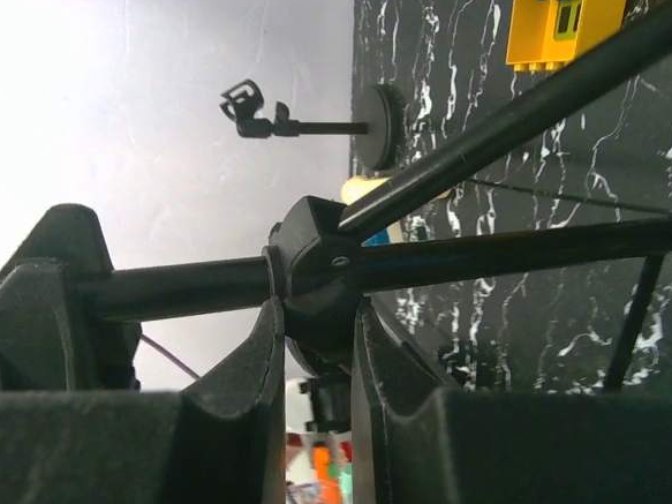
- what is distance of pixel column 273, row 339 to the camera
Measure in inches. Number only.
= 4.2
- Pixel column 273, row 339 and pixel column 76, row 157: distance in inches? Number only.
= 27.6
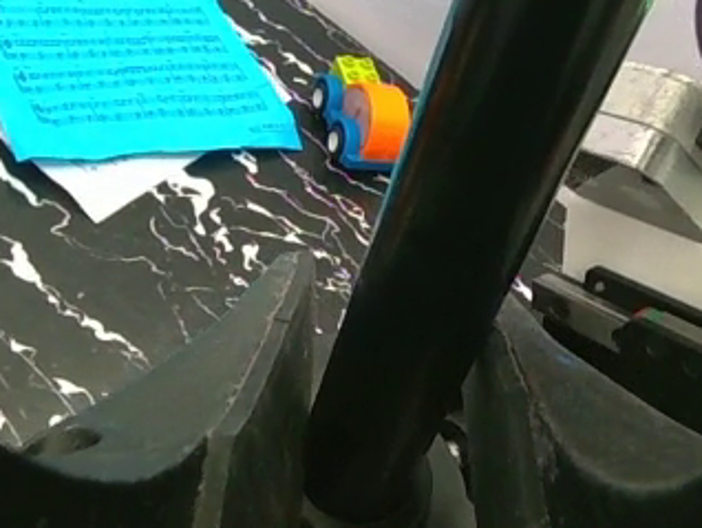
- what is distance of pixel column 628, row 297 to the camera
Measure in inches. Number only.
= 8.3
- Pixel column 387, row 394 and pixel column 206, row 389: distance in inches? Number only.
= 1.2
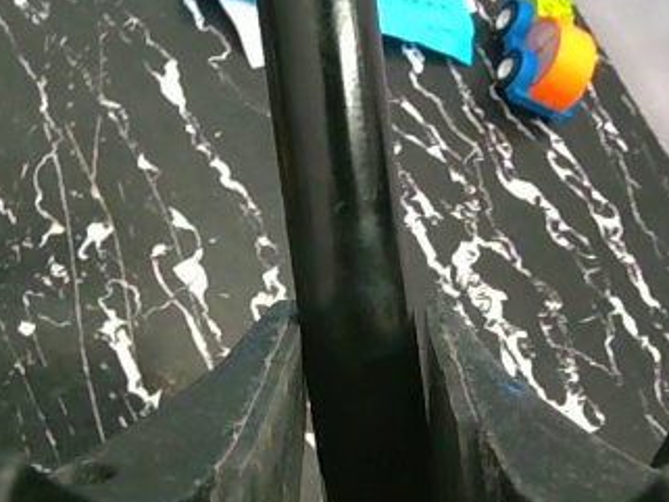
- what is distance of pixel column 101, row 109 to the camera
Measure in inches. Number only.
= 16.3
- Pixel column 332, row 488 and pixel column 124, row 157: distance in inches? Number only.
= 12.1
